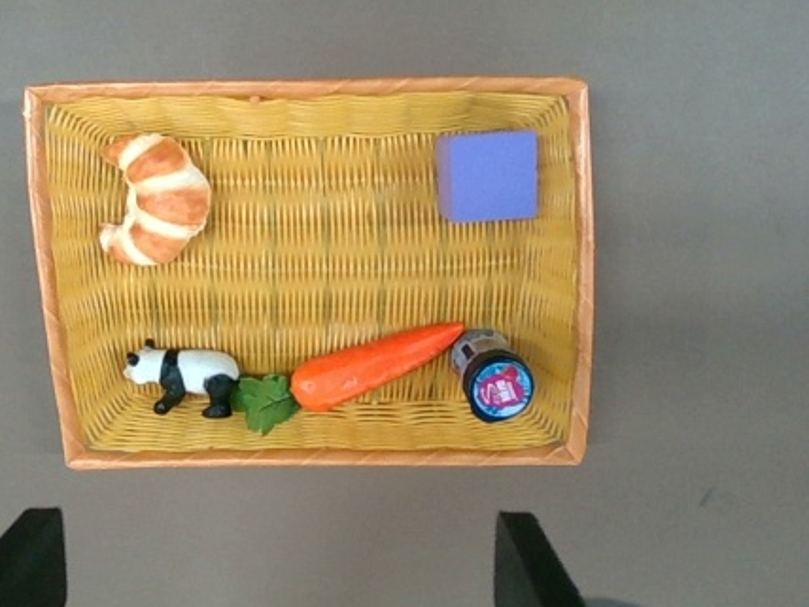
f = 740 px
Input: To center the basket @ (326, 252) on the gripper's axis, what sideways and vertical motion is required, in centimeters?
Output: Right by 1.0 cm, up by 4.6 cm.
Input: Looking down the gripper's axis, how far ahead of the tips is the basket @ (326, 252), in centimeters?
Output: ~42.5 cm.
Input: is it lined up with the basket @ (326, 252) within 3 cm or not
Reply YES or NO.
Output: NO.
